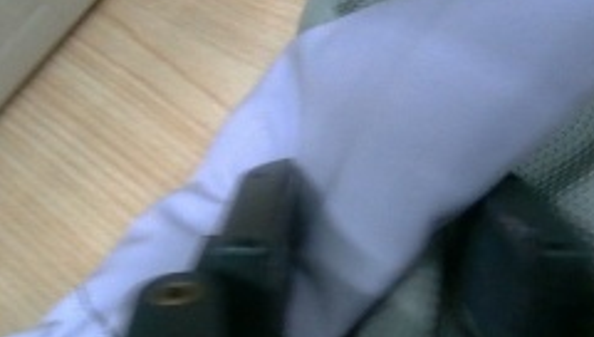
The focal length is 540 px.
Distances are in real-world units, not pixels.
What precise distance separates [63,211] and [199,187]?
0.04 meters

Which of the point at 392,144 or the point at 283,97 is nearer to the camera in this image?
the point at 392,144

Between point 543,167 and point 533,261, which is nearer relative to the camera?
point 533,261

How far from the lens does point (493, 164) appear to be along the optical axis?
0.08 m

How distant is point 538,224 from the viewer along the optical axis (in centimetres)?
7.4

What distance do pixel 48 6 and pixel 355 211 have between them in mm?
103

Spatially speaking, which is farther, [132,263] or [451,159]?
[132,263]

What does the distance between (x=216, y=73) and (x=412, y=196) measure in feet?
0.26

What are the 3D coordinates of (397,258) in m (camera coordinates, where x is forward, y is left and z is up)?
(0.086, -0.016, -0.015)

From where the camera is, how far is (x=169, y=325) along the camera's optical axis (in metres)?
0.06

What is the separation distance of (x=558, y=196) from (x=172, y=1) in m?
0.12

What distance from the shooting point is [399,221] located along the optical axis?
3.31 inches

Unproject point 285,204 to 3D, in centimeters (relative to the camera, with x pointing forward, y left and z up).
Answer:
(8.5, 0.2, -0.6)

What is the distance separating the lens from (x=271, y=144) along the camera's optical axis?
0.11 metres

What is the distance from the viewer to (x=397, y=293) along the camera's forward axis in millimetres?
89

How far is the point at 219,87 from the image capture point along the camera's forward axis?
0.14 meters

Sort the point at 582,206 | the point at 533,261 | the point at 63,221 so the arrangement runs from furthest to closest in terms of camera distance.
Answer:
the point at 63,221 > the point at 582,206 > the point at 533,261

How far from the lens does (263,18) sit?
0.15 meters

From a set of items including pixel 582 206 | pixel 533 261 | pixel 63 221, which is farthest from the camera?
pixel 63 221

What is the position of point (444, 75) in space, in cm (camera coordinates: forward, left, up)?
(7.7, -2.1, 1.3)

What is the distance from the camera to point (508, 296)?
0.240 feet

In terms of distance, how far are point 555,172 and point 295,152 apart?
4.7cm

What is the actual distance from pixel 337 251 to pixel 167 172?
0.202 feet
